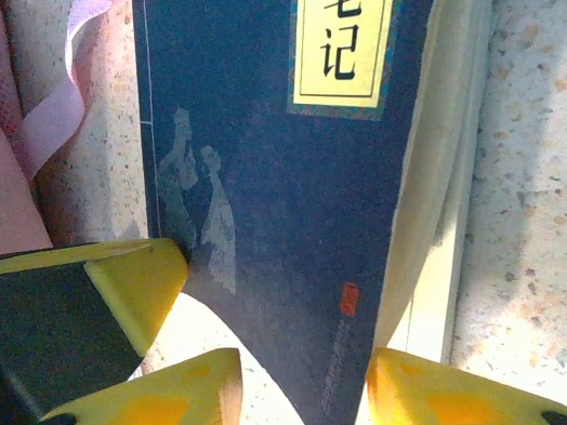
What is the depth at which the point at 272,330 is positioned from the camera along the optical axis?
13.0 cm

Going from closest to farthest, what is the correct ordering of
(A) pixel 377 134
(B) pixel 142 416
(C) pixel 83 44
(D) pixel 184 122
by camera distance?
1. (B) pixel 142 416
2. (A) pixel 377 134
3. (D) pixel 184 122
4. (C) pixel 83 44

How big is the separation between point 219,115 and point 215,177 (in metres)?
0.021

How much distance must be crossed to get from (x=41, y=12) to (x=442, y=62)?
0.224 meters

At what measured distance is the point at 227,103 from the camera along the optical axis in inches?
5.17

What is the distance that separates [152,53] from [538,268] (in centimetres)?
14.2

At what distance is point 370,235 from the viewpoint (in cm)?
9.6

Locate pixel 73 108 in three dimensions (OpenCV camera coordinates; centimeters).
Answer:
(-10.7, -5.3, 21.8)

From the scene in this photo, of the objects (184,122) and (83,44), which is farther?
(83,44)

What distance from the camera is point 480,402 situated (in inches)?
2.66

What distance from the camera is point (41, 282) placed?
0.120 meters

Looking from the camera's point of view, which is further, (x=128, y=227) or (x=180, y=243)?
(x=128, y=227)

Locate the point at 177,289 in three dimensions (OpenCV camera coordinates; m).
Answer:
(-0.039, 0.028, 0.157)

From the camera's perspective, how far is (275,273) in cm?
12.5

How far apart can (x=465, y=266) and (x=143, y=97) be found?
131 millimetres

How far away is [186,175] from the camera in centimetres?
15.6

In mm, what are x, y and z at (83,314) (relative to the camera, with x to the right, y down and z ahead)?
(-59, 30, 126)

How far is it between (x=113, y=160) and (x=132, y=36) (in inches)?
2.37

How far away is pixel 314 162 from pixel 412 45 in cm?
3.6

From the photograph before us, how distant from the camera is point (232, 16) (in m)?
0.122

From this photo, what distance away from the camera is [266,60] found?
0.114 metres

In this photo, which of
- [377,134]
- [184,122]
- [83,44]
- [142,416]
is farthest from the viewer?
[83,44]

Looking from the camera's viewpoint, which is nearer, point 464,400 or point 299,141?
point 464,400
